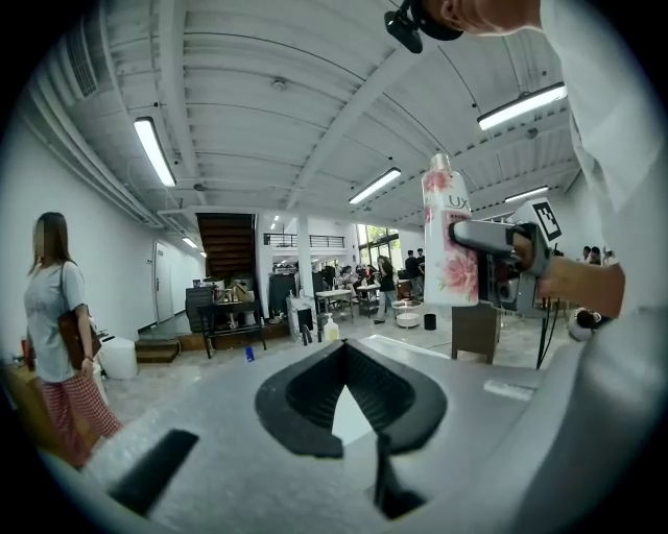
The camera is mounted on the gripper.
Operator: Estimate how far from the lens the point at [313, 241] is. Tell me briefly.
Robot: Looking through the camera, the point at [313, 241] is about 519 cm away.
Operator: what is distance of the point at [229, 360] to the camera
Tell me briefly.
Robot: In this image, the depth of the point at [229, 360] is roughly 193 cm.
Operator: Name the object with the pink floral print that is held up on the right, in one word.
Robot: Bottle
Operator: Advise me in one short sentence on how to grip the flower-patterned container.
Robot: Grip it around the middle of its body with gentle, even pressure and keep it upright.
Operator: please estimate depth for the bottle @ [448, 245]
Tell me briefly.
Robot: The camera sees the bottle @ [448, 245] at a depth of 15 cm.
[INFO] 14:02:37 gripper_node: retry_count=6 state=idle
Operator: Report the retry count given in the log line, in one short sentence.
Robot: The retry count is 6.
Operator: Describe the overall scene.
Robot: This is a fisheye view of a large indoor space with a white beamed ceiling and long strip lights. Someone close by on the right holds up an item in a gripper-like device, and a person with long hair stands on the left. Farther back there are more people, some tables and tall windows.
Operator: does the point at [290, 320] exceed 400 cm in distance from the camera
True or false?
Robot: false
